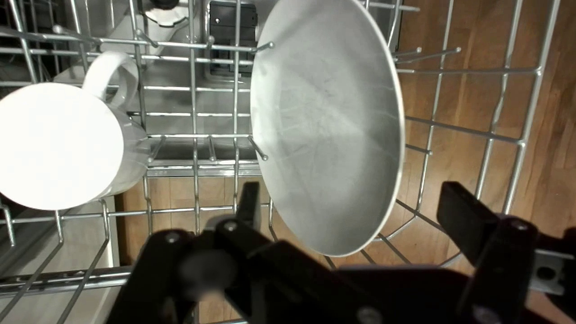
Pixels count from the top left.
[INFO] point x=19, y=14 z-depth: 0.260m
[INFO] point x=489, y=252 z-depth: 0.094m
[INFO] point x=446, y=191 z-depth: 0.153m
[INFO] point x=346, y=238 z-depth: 0.234m
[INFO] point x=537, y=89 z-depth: 0.237m
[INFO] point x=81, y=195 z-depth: 0.222m
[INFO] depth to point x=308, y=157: 0.272m
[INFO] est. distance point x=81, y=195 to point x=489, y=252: 0.235m
